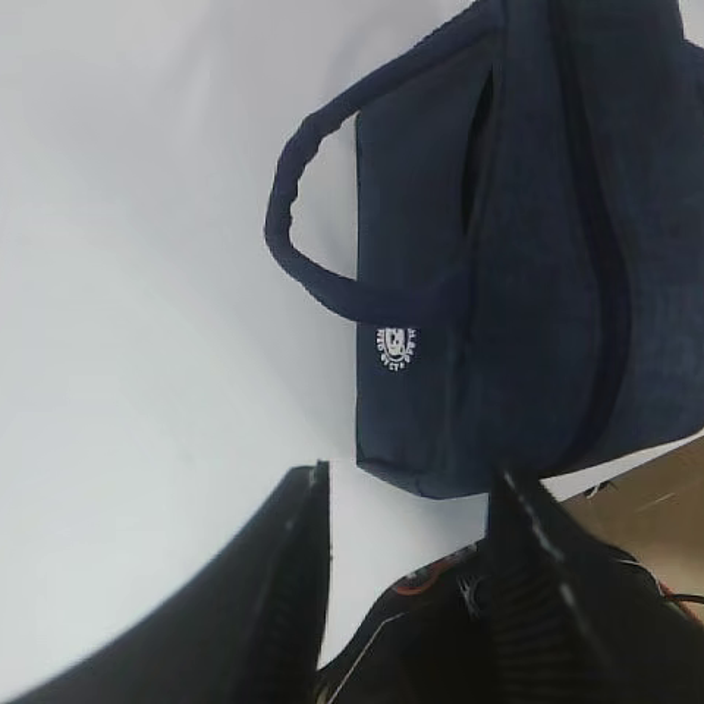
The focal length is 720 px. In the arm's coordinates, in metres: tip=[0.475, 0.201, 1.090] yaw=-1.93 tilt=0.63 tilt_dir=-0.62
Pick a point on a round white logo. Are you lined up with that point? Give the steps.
Round white logo: at (395, 341)
Going straight down, the gripper lands at: (302, 505)
Error right in the picture ≈ 0.038 m
Error up in the picture ≈ 0.081 m
Picture right, in the arm's axes = (cos(yaw), sin(yaw)) = (cos(-1.93), sin(-1.93)) = (-0.352, -0.936)
Picture up, in the arm's axes = (-sin(yaw), cos(yaw)) = (0.936, -0.352)
Move = error right · picture right + error up · picture up = 0.038 · (-0.352, -0.936) + 0.081 · (0.936, -0.352) = (0.062, -0.064) m
Goal = tip + move = (0.475, 0.201) + (0.062, -0.064) = (0.537, 0.137) m
Length of the move = √(0.062² + (-0.064)²) = 0.089 m
Lined up (within 0.02 m)? 0.089 ≥ 0.02, so no
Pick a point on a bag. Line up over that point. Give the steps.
Bag: at (541, 301)
Going straight down, the gripper lands at: (302, 505)
Error right in the picture ≈ 0.069 m
Error up in the picture ≈ 0.072 m
Picture right, in the arm's axes = (cos(yaw), sin(yaw)) = (cos(-1.93), sin(-1.93)) = (-0.352, -0.936)
Picture up, in the arm's axes = (-sin(yaw), cos(yaw)) = (0.936, -0.352)
Move = error right · picture right + error up · picture up = 0.069 · (-0.352, -0.936) + 0.072 · (0.936, -0.352) = (0.043, -0.090) m
Goal = tip + move = (0.475, 0.201) + (0.043, -0.090) = (0.518, 0.111) m
Length of the move = √(0.043² + (-0.090)²) = 0.100 m
Already lined up (within 0.02 m)? 0.100 ≥ 0.02, so no
